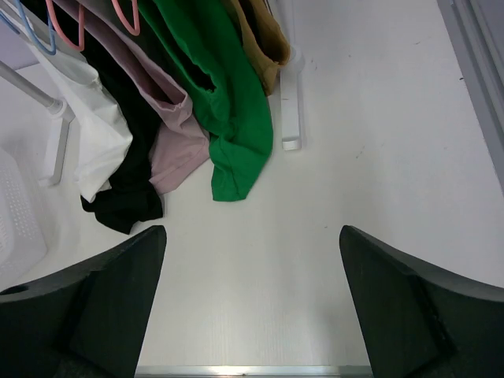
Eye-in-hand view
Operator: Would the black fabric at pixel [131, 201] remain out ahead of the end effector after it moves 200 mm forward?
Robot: Yes
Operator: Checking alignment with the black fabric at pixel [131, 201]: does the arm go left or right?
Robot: Left
